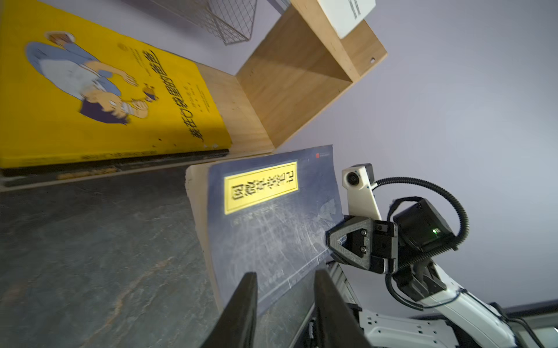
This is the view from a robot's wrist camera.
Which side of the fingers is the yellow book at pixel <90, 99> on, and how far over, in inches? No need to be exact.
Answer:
left 7 in
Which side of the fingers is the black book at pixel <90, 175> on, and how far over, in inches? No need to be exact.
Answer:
left 7 in
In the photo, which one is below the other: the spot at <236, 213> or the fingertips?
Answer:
the fingertips
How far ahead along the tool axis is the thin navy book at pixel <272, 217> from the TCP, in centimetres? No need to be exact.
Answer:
9 cm
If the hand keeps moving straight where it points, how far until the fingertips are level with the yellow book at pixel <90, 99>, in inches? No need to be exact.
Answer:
5 in
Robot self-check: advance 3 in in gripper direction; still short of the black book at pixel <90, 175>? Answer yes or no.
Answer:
yes
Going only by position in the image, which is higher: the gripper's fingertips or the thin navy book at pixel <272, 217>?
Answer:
the thin navy book at pixel <272, 217>
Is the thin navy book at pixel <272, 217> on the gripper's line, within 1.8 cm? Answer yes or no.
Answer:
no
